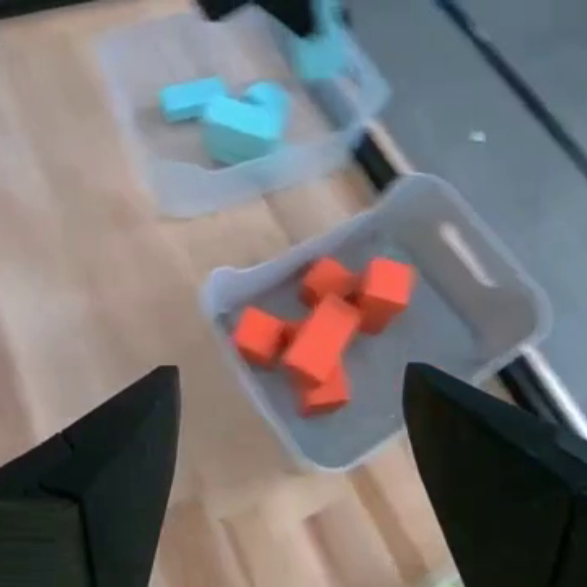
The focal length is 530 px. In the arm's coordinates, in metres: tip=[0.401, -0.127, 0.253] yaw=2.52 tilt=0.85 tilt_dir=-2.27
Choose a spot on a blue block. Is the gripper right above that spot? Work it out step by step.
Blue block: pixel (185, 98)
Where the gripper would land: (224, 514)
Error right in the picture ~ -0.047 m
Error up in the picture ~ 0.342 m
Picture right, in the arm's axes = (cos(yaw), sin(yaw)) = (cos(2.52), sin(2.52)) = (-0.813, 0.582)
Picture up, in the arm's axes = (-sin(yaw), cos(yaw)) = (-0.582, -0.813)
Move = error right * picture right + error up * picture up = -0.047 * (-0.813, 0.582) + 0.342 * (-0.582, -0.813) = (-0.161, -0.305) m
Goal = tip + move = (0.401, -0.127) + (-0.161, -0.305) = (0.240, -0.432) m
Length of the move = sqrt((-0.161)**2 + (-0.305)**2) = 0.345 m
Lined up (within 0.02 m)? 0.345 >= 0.02, so no
